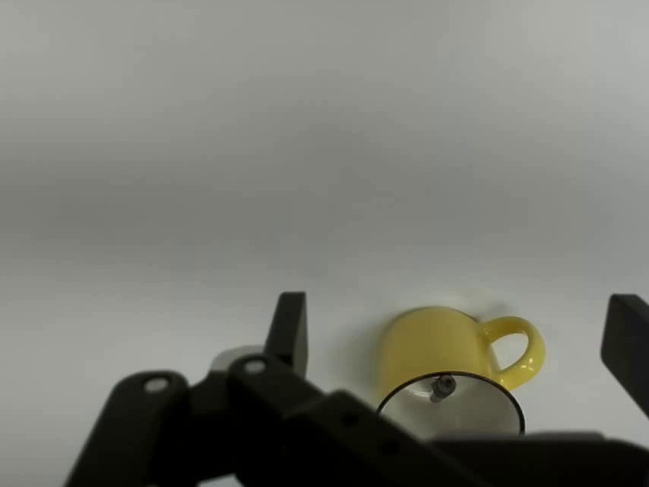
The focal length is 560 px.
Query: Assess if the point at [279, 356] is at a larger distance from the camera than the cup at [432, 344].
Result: no
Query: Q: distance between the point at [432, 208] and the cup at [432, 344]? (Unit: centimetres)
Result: 9.1
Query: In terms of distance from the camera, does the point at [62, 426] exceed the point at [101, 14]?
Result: yes
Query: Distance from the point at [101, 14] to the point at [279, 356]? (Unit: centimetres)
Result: 29.2
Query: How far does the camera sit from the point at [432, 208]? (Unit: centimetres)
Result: 37.5
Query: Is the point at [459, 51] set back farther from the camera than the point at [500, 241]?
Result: no
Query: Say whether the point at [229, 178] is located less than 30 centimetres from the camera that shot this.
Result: no
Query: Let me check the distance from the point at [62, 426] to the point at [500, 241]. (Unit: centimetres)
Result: 39.1
